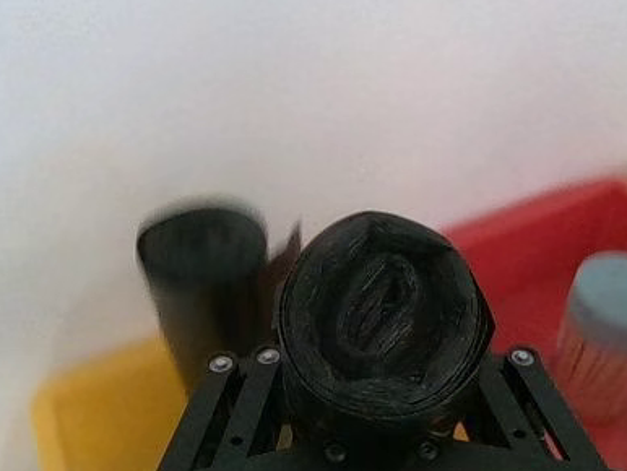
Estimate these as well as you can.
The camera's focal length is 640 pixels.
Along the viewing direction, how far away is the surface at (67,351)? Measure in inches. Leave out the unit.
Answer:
12
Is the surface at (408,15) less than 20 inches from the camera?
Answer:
yes
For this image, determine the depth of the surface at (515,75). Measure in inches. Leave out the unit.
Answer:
14
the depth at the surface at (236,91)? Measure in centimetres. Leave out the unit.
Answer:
27
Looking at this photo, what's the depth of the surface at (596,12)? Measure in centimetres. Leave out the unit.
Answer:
34
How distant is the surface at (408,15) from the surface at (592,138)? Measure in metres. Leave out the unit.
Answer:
0.19
